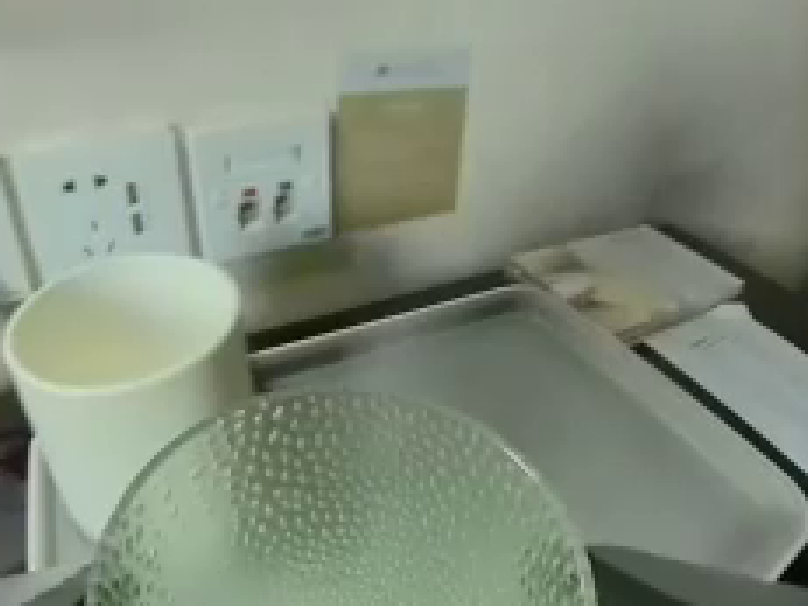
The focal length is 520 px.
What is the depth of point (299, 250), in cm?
35.4
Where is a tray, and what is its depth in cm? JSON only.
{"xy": [624, 411], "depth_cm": 26.8}
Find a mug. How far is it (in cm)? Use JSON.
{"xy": [127, 362], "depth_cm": 20.0}
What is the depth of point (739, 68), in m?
0.461
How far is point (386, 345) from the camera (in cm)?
31.6
